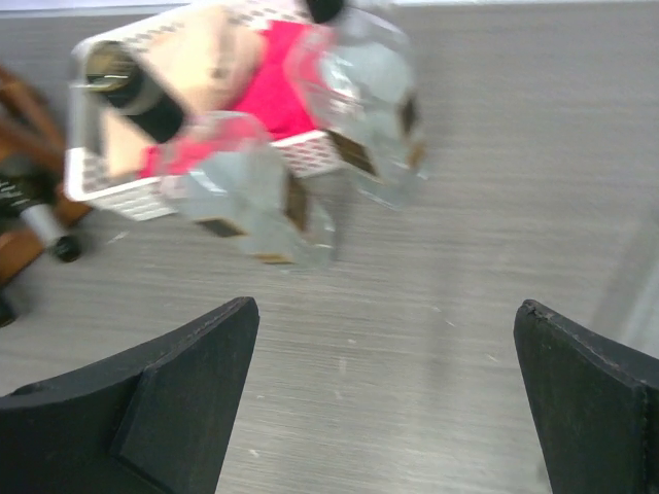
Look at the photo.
Does the wine bottle at <122, 81> have a width larger than 48 mm? Reply YES or NO. Answer: NO
How far off is the wine bottle at <122, 81> from whoever took this picture? Answer: 207 mm
